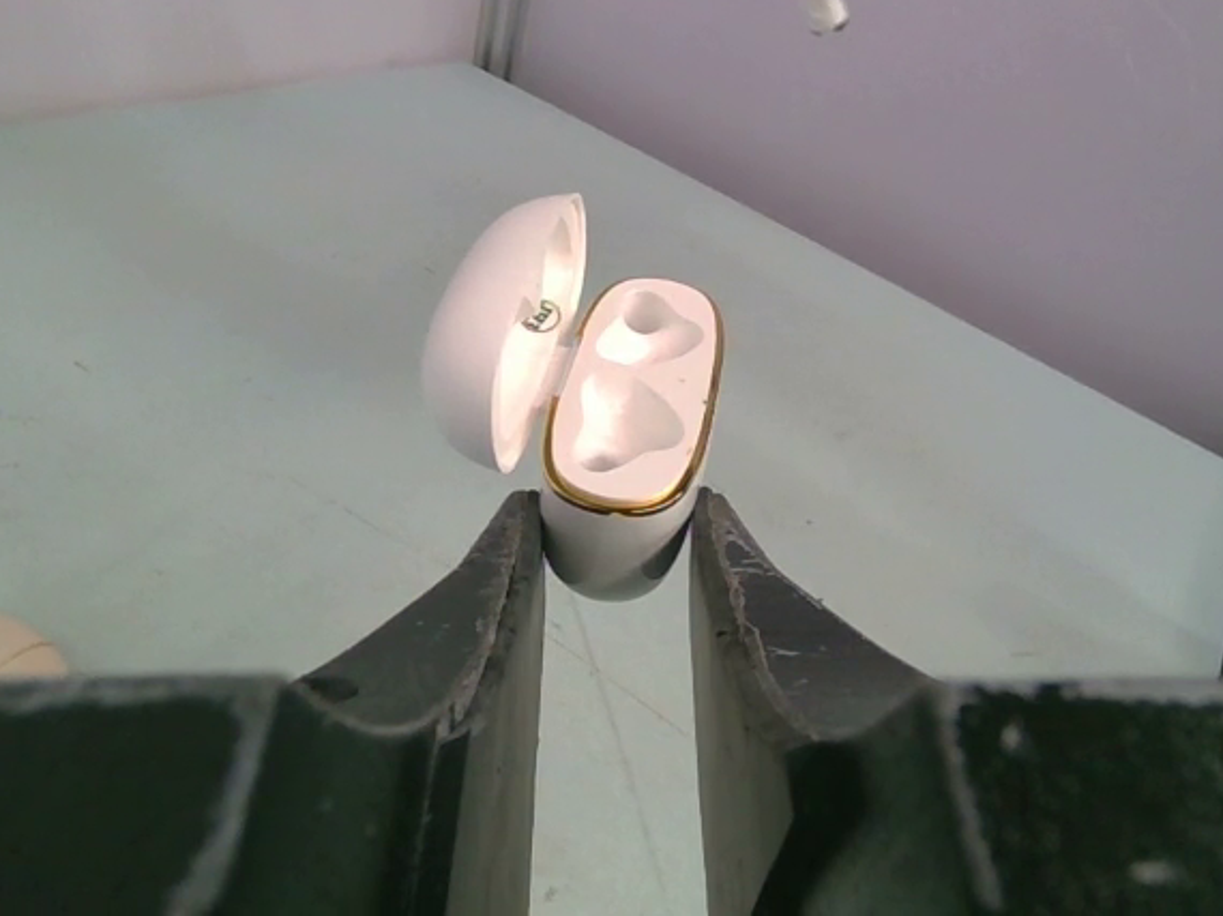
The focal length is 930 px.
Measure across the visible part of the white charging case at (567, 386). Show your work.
Real size ≈ 4.2 cm
Edge pixels: (447, 292), (696, 486)
Size in pixels = √((696 - 447)² + (486 - 292)²) = 316 px
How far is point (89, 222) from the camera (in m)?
0.488
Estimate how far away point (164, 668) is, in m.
0.299
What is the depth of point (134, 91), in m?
0.608
